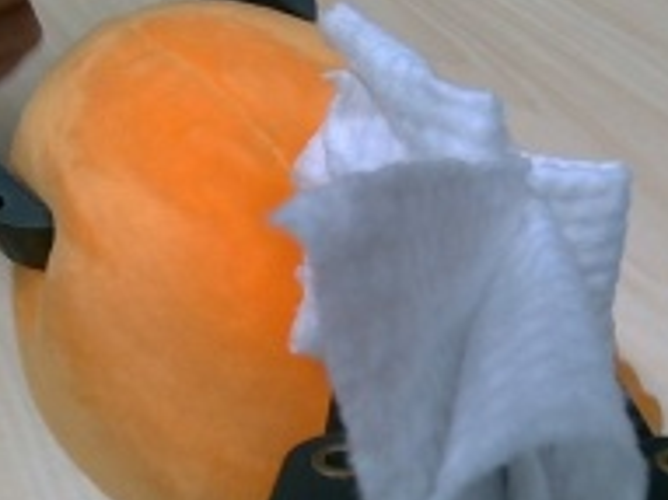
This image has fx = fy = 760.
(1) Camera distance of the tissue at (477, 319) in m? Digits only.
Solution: 0.069
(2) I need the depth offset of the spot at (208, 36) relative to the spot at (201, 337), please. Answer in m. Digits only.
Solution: 0.025
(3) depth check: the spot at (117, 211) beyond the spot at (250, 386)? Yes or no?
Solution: yes
